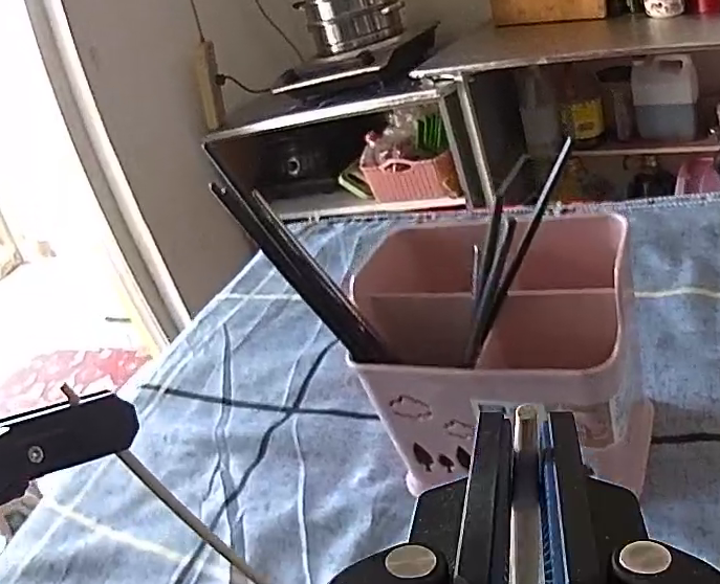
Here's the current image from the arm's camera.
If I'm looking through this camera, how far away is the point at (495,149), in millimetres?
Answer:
1459 millimetres
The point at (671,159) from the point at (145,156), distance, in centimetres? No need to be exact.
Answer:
134 centimetres
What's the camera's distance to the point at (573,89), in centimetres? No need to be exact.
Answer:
151 centimetres
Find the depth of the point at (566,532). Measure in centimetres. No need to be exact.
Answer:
8 centimetres
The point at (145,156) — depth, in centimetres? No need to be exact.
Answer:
155 centimetres
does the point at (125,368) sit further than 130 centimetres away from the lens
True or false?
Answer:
True
